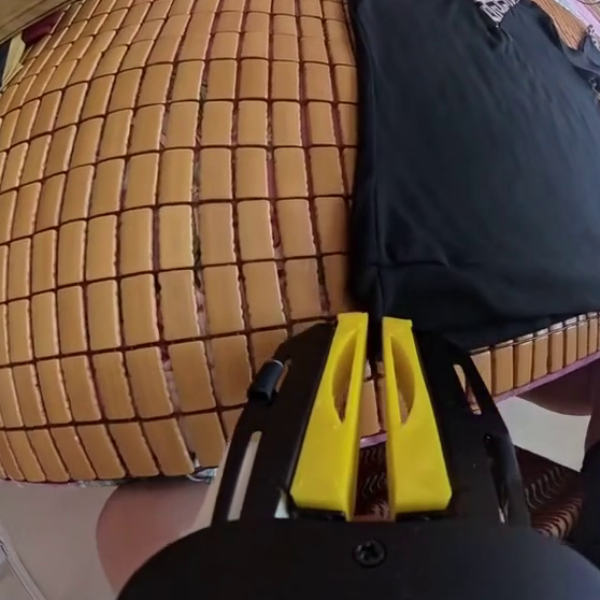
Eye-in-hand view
Query: I'd like to know the distance between the surface at (533, 382) and the surface at (190, 383). A rough figure will do.
Result: 10in.
Query: Find the depth of the surface at (190, 383). A rough figure will do.
Result: 6in.
Query: Estimate the distance from the camera to the surface at (327, 88). A rough figure will do.
Result: 8in.
Query: Is the surface at (448, 431) further away from the camera than the surface at (533, 382)?
Result: No.
Query: Need depth of the surface at (406, 215) from the camera. A rough figure will do.
Result: 7in.
Query: Estimate the camera's range to the surface at (582, 304). A rough figure will do.
Result: 8in.
